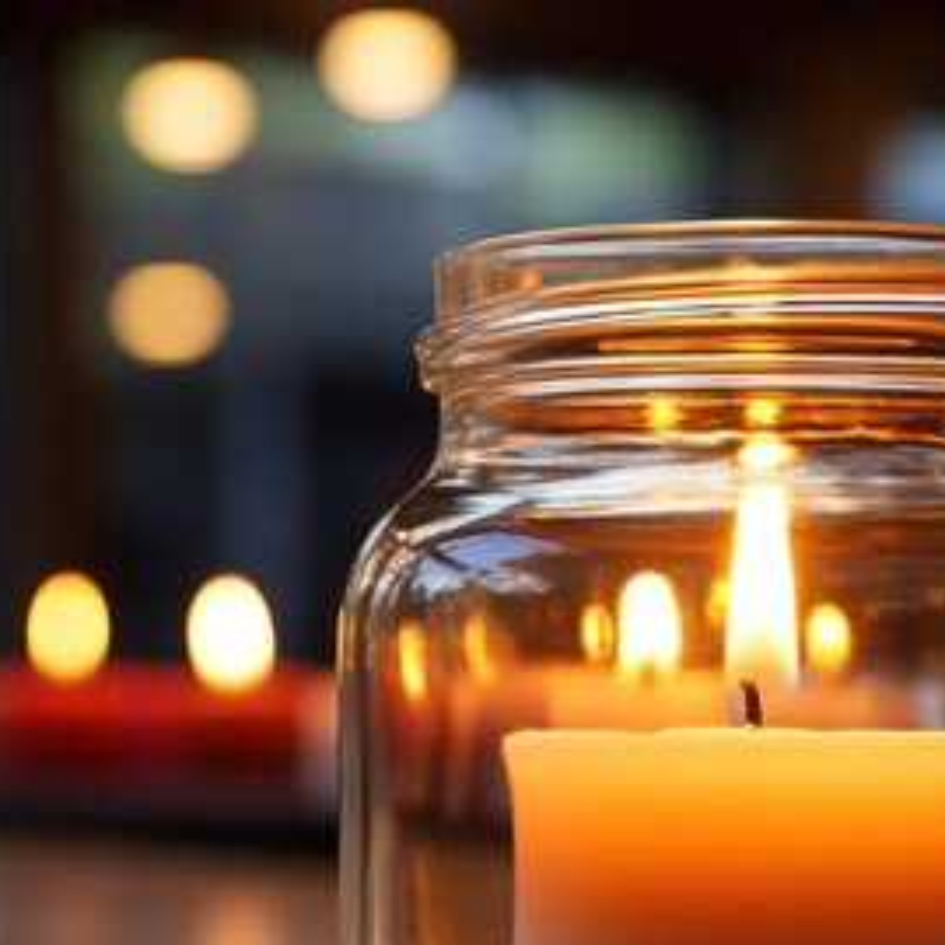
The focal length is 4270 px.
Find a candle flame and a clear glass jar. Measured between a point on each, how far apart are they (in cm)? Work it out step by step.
Candle flame: pixel (761, 589), depth ≈ 44.7 cm
Clear glass jar: pixel (747, 701), depth ≈ 44.0 cm
Offset in the image plane ≈ 1.2 cm
Depth offset = 44.7 − 44.0 = 0.7 cm
Distance = √(offset in the image plane² + depth offset²) = √(1.2² + 0.7²) = 1.4 cm
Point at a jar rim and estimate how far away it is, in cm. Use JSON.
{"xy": [747, 309], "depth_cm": 43.8}
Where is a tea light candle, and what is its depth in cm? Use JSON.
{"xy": [750, 880], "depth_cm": 42.5}
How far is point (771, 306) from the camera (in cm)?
43.8
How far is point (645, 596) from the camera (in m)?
0.466
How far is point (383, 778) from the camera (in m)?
0.470
